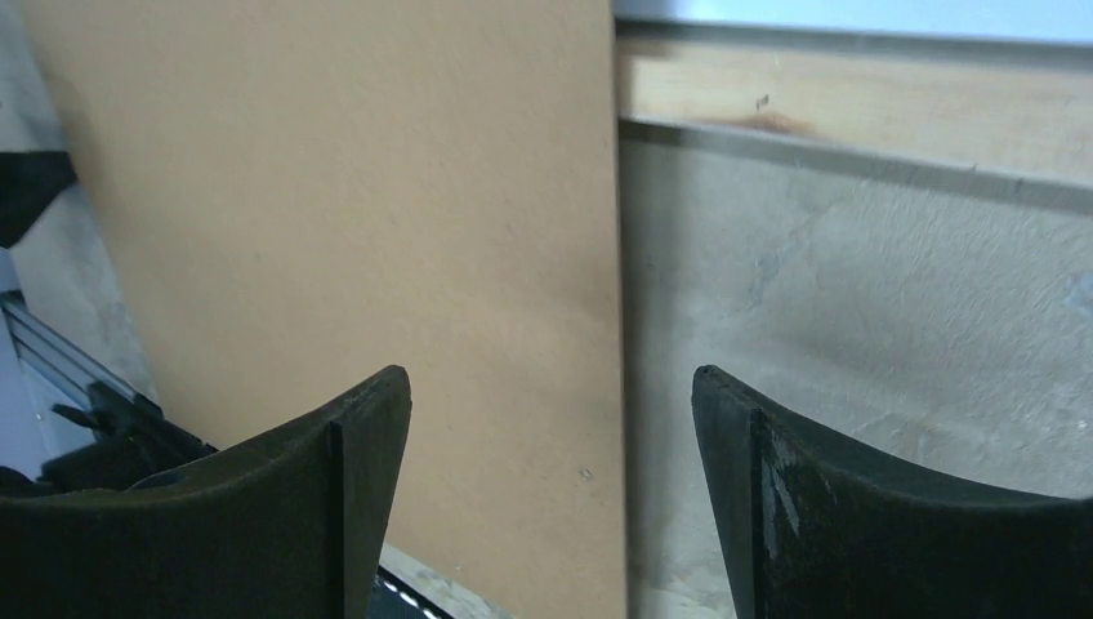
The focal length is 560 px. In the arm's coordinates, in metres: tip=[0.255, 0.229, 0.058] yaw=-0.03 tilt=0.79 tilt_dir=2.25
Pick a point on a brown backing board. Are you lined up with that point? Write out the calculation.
Brown backing board: at (343, 154)
Going straight down, the gripper lands at: (623, 331)
Gap right in the image ≈ -0.132 m
Gap up in the image ≈ 0.054 m
Image right, in the arm's axes = (cos(yaw), sin(yaw)) = (cos(-0.03), sin(-0.03)) = (1.000, -0.030)
Image up, in the arm's axes = (-sin(yaw), cos(yaw)) = (0.030, 1.000)
Move = gap right × image right + gap up × image up = -0.132 × (1.000, -0.030) + 0.054 × (0.030, 1.000) = (-0.130, 0.058) m
Goal = tip + move = (0.255, 0.229) + (-0.130, 0.058) = (0.125, 0.287) m
Length of the move = √((-0.130)² + 0.058²) = 0.142 m
Lined up (within 0.02 m)? 0.142 ≥ 0.02, so no
